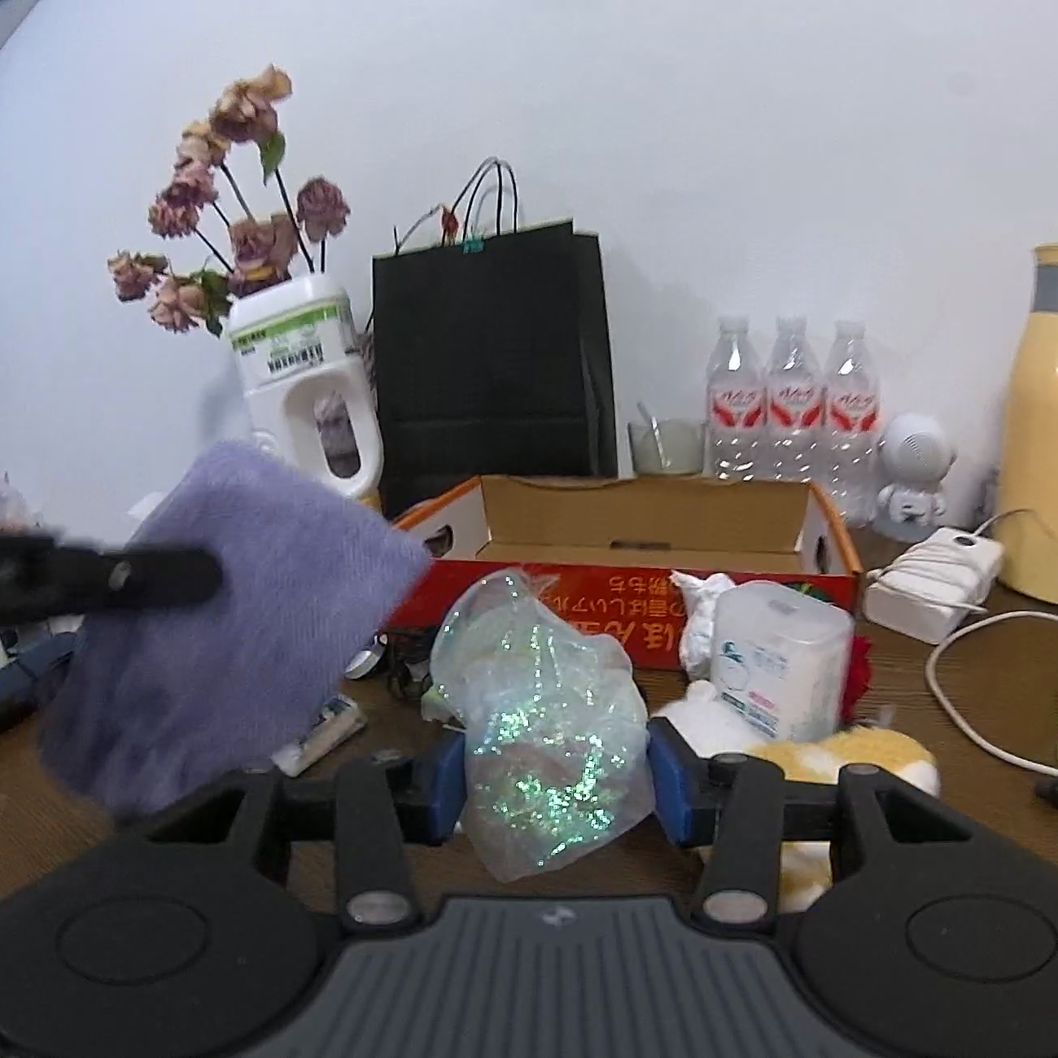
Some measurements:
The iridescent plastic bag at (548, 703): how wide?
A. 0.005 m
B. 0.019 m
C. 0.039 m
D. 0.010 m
C.
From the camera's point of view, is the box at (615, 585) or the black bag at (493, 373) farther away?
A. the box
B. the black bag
B.
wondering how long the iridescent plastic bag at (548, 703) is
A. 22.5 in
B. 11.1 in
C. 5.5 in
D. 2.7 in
D.
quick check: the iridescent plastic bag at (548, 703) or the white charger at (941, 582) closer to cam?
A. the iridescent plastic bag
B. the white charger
A.
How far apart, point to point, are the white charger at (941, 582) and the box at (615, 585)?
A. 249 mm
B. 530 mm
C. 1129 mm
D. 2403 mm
A.
